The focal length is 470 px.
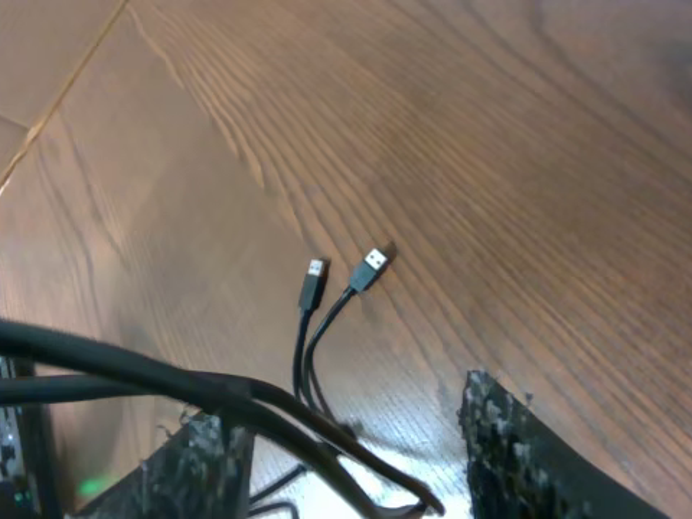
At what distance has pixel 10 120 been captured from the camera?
75.1 centimetres

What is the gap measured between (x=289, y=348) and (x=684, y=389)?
0.26 m

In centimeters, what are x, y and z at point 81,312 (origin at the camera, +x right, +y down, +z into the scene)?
(-31.7, 6.3, 55.8)

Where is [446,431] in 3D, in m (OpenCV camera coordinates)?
(0.062, 0.107, 0.289)

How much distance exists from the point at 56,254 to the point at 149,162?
199 mm

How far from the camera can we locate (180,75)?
0.57 m

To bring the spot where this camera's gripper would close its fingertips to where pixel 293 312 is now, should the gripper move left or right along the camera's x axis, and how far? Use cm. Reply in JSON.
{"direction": "left", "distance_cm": 4.2}

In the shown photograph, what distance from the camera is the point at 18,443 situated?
0.50 meters

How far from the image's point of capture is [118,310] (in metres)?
0.52

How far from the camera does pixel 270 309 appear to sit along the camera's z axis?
395 millimetres

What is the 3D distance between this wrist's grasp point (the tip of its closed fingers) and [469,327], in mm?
219

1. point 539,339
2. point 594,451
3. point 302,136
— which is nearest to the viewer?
point 594,451

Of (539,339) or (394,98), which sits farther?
(394,98)

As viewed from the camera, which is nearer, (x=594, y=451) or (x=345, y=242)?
(x=594, y=451)

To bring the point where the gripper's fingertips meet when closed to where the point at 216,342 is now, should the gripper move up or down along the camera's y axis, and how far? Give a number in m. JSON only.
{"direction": "down", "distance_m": 0.040}

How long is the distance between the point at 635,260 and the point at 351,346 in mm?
189

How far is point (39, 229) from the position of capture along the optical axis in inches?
26.64

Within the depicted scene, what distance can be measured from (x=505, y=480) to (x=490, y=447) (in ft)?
0.05

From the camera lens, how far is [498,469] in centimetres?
6.9

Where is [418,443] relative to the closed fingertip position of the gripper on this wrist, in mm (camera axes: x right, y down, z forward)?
(47, 82, 202)

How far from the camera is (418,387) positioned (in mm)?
307

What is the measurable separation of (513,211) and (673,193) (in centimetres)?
8.6

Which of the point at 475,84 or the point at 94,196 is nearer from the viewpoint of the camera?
the point at 475,84

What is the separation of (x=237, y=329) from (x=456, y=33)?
0.30m

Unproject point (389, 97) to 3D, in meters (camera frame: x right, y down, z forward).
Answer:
(0.036, -0.133, 0.384)

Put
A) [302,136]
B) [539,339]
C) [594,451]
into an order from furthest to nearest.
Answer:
[302,136], [539,339], [594,451]

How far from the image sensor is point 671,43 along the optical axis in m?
0.28
